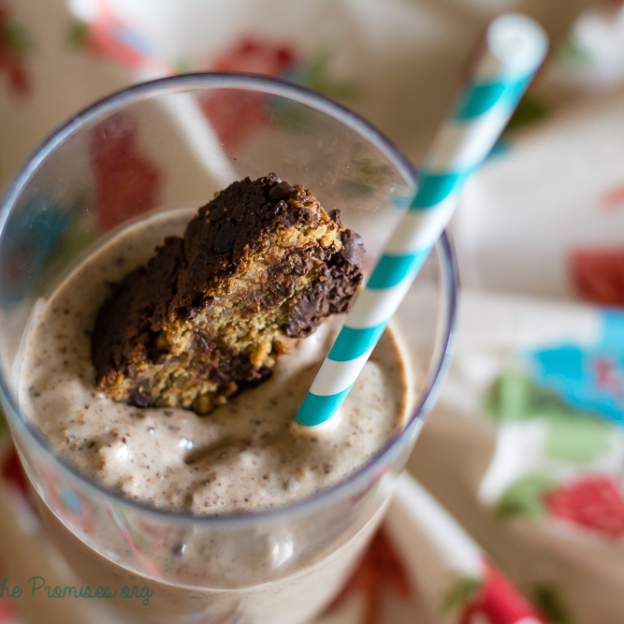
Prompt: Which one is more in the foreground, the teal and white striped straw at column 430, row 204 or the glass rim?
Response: the teal and white striped straw

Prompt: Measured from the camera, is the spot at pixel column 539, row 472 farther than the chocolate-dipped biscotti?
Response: yes

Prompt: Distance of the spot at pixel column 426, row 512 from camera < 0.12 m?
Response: no

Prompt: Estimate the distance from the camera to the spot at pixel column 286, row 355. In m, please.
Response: 0.235 m

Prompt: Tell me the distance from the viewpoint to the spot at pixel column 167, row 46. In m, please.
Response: 0.326 m

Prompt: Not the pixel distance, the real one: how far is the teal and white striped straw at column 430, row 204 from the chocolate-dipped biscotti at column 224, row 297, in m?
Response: 0.044 m

